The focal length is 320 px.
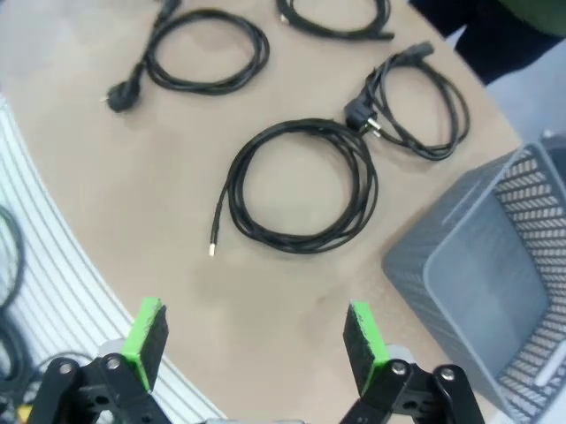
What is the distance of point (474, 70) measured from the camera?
690mm

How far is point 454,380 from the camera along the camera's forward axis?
0.079 meters

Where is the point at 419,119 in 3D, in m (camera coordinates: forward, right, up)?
(0.394, 0.184, 0.134)

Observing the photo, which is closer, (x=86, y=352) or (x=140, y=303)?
(x=140, y=303)

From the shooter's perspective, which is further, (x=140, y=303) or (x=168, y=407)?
(x=168, y=407)

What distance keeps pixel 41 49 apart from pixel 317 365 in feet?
2.068

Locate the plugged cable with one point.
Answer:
(362, 110)

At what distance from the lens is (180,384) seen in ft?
1.598

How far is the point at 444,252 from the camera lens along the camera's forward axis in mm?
379

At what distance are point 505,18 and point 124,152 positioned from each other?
75.7cm

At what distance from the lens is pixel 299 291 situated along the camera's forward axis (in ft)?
1.204

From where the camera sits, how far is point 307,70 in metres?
0.387

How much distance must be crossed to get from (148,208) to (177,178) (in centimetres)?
5.0

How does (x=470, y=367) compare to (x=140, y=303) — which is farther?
(x=140, y=303)

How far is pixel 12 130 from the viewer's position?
49.6 cm

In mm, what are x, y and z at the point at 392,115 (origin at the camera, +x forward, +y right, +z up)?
(366, 134, 128)

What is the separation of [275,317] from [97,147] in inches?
12.20

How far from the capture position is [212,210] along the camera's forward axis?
14.43 inches
